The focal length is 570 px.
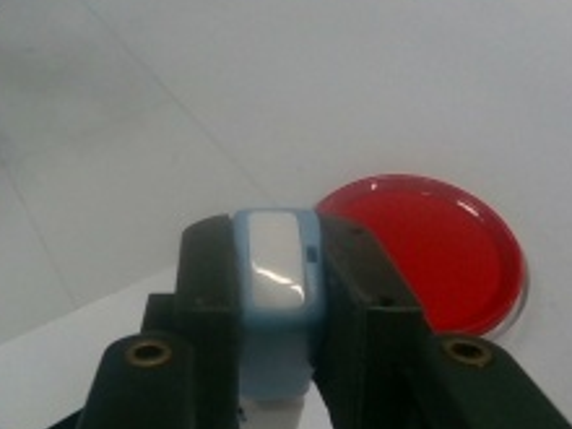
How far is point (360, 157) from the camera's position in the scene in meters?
0.27

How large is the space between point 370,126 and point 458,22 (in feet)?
0.38

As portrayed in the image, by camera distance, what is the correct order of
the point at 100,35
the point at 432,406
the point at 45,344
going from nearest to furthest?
the point at 432,406, the point at 45,344, the point at 100,35

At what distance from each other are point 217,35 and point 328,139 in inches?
4.47

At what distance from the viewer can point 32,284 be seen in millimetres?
210

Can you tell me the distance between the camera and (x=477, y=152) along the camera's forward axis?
0.27 metres

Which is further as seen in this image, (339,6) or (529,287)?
(339,6)

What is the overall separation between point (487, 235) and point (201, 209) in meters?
0.11

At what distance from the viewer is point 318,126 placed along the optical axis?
28.0cm

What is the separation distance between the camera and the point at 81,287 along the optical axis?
0.21 metres

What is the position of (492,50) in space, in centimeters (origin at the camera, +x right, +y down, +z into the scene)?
(11.2, -9.0, 32.7)

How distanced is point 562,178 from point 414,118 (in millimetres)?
70

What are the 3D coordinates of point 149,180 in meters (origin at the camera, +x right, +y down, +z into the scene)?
(-0.062, -0.015, 0.252)

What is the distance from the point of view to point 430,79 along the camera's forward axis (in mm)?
307

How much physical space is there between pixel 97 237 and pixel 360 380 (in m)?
0.18

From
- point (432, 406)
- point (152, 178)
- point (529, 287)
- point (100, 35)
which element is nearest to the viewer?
point (432, 406)

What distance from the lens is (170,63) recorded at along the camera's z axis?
0.32m

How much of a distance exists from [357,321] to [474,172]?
20.5cm

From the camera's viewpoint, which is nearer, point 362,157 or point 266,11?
point 362,157

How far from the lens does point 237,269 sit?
77 millimetres

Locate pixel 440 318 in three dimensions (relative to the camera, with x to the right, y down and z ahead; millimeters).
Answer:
(50, 34, 191)

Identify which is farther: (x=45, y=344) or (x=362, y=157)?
(x=362, y=157)

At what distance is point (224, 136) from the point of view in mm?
274
